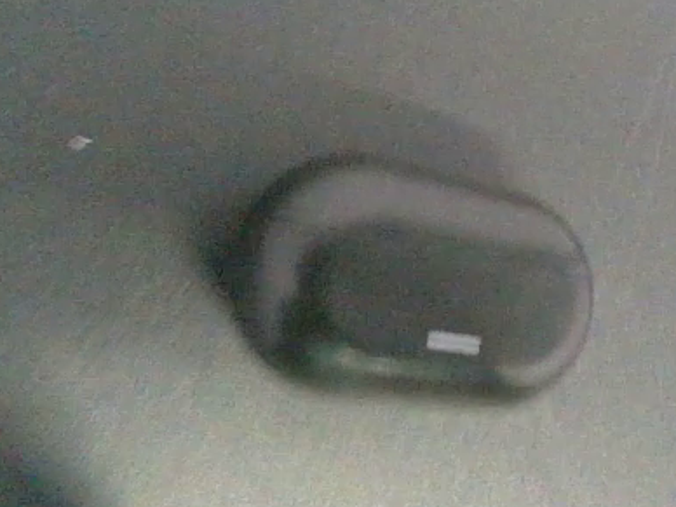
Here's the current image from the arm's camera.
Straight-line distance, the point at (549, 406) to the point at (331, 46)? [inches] 3.3 in
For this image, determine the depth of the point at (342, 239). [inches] 4.3 in
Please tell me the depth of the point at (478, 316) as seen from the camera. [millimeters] 119 mm
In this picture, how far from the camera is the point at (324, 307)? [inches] 4.3 in
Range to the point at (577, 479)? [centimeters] 15.8 cm
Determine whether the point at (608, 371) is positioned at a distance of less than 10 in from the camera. Yes
